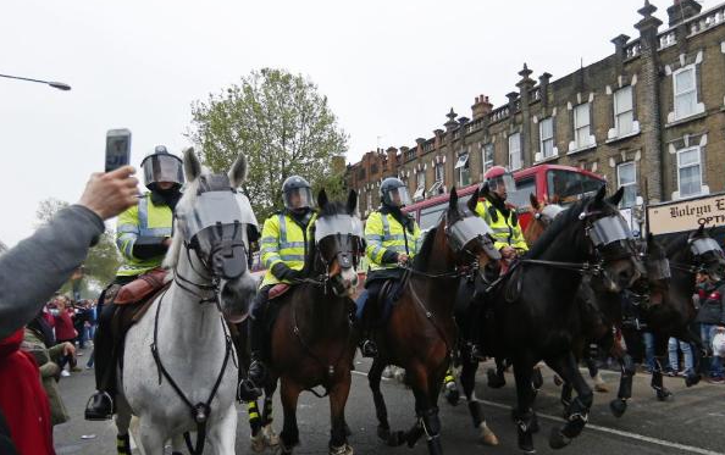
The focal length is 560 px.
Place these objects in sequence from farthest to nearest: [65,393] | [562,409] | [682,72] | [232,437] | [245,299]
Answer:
[682,72]
[65,393]
[562,409]
[232,437]
[245,299]

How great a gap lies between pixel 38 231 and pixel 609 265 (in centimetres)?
513

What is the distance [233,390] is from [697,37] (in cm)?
2314

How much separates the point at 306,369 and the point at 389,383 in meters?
6.08

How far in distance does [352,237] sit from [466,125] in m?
28.8

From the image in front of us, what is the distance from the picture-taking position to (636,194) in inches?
836

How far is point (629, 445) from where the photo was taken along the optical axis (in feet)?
19.0

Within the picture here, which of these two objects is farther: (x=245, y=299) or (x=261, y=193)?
(x=261, y=193)

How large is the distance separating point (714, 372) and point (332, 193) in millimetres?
22071

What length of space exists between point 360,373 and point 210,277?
9.07 metres

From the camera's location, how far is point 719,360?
1004 cm

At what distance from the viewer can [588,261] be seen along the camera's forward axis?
5.61 metres

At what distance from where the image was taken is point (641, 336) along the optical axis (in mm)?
9868

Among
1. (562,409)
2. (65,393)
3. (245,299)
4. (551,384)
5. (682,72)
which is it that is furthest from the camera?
(682,72)

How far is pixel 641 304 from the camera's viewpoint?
792cm

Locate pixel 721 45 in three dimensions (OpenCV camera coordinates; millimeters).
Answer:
(12857, -6449, 19989)

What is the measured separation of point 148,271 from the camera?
454 centimetres

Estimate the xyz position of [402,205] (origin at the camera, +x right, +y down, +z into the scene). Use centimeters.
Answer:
(47, -24, 650)

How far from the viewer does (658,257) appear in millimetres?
7915

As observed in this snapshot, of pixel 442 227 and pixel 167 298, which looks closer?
pixel 167 298

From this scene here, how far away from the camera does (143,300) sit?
13.4ft

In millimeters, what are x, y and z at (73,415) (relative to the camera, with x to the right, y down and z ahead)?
(-4745, 3113, 9161)
